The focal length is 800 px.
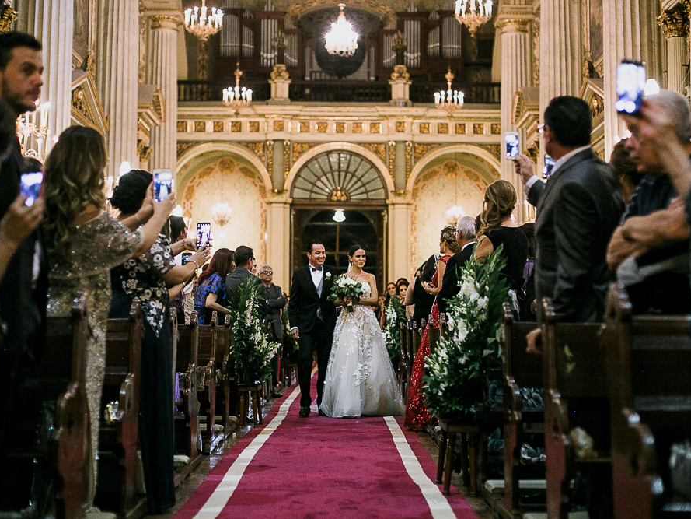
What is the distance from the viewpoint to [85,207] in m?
3.12

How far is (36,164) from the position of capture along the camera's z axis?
100 inches

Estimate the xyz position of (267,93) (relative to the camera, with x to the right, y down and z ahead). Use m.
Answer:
(-1.94, -4.14, 20.03)

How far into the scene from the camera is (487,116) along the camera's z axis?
19241 millimetres

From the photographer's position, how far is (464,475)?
15.3 feet

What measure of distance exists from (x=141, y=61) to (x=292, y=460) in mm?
11785

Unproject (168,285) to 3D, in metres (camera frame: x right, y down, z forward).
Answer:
(-0.92, 0.13, 4.18)

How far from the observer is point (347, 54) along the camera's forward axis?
1874cm

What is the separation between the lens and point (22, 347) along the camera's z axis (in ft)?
7.67

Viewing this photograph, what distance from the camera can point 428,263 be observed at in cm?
810

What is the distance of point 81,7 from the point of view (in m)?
12.2

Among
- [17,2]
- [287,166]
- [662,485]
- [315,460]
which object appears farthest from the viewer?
[287,166]

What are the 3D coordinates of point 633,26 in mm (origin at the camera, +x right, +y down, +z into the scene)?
(3438, -2771, 9498)

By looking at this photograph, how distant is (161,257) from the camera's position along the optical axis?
388cm

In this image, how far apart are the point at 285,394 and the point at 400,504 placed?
293 inches

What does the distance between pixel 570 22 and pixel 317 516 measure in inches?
444

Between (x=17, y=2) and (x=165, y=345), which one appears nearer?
(x=165, y=345)

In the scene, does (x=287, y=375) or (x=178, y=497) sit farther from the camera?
(x=287, y=375)

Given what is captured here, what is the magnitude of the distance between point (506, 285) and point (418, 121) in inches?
591

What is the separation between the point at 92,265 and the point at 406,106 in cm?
1665

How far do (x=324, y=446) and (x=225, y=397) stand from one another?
1.20 metres

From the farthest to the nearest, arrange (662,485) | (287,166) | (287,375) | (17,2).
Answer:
(287,166) → (287,375) → (17,2) → (662,485)

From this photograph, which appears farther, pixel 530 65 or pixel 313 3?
pixel 313 3
